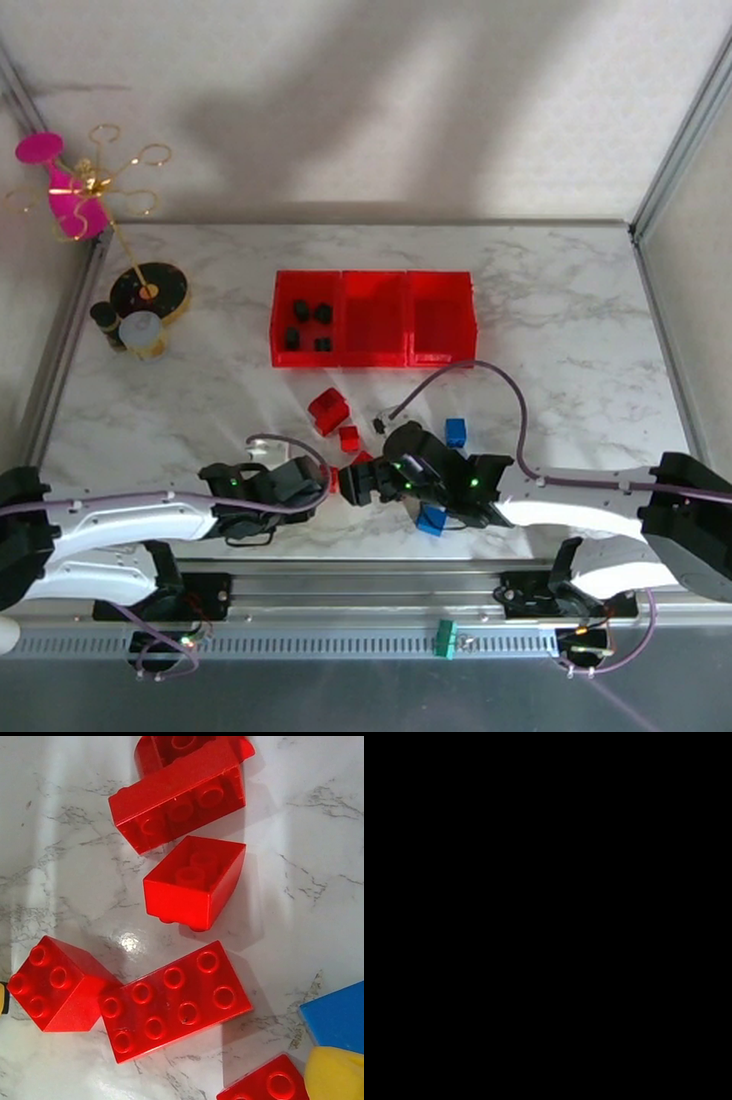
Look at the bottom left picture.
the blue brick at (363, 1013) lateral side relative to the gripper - Right
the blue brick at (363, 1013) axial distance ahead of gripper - 0.014 meters
